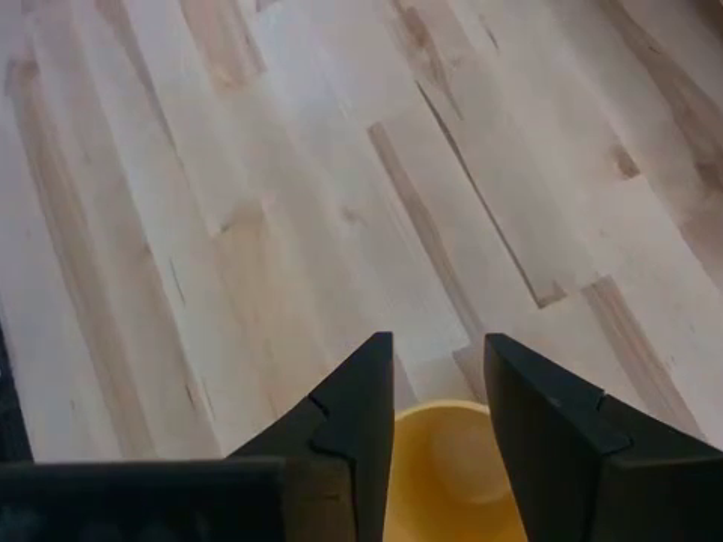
fingers to the yellow cup how far
Tell me briefly.
Answer:
About 20.5 cm straight-line.
